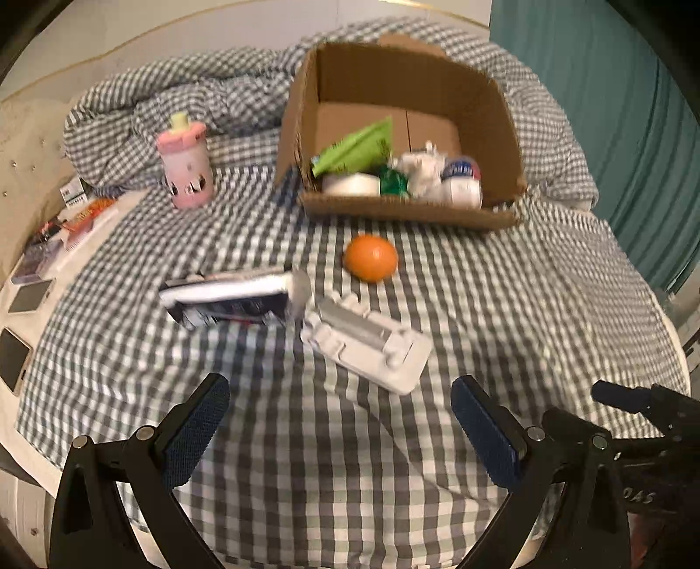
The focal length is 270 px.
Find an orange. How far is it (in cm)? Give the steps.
Pixel: (370, 259)
Opposite edges: (345, 250), (397, 267)
Size in the image = √((397 - 345)² + (267 - 250)²) = 55 px
True size ≈ 5.5 cm
Depth = focal length × true size / size in the image = 270 × 5.5 / 55 = 27.0 cm
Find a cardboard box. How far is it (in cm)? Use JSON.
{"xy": [346, 87], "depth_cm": 35.0}
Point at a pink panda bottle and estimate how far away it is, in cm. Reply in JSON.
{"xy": [180, 145], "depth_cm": 29.3}
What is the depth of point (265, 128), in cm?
41.3
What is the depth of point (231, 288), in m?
0.191
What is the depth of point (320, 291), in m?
0.270
